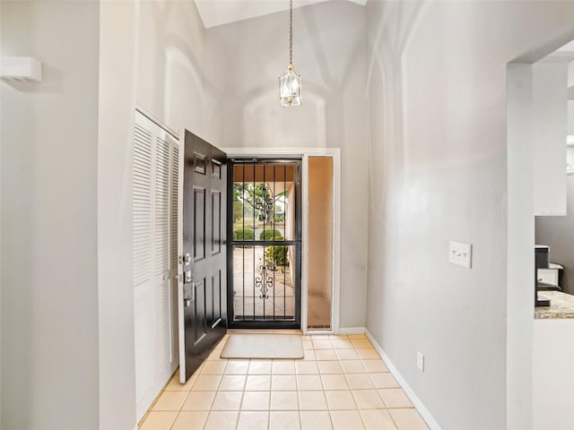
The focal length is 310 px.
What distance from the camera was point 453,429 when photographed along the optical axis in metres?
1.76

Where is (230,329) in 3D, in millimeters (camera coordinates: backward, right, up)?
(-3680, -667, -1340)

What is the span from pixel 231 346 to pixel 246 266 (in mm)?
886

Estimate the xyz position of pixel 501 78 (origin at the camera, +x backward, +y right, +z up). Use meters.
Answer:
(-1.39, 0.95, 0.60)

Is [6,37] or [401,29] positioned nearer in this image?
[6,37]

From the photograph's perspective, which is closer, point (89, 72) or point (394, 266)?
point (89, 72)

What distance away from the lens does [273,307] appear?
3764 millimetres

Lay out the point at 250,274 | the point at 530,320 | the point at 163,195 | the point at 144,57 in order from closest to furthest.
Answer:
the point at 530,320 → the point at 144,57 → the point at 163,195 → the point at 250,274

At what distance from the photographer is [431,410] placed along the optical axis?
2.00m

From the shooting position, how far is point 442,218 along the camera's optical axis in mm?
1904

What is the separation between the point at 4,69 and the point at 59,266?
0.94 m

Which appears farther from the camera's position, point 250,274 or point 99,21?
point 250,274

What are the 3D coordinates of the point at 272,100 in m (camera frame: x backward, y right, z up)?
(-3.50, -0.17, 1.28)

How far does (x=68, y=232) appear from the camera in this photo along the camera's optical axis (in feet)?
5.02

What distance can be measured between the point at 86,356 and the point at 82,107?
4.02 feet

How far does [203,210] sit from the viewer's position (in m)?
2.87

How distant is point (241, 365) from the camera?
2.83m

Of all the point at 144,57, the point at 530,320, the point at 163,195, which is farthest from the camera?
the point at 163,195

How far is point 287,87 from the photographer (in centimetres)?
254

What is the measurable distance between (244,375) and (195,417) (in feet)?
1.97

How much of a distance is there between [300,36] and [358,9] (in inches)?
28.6

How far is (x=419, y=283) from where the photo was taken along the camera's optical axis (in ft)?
7.28

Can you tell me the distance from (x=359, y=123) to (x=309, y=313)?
8.28 ft
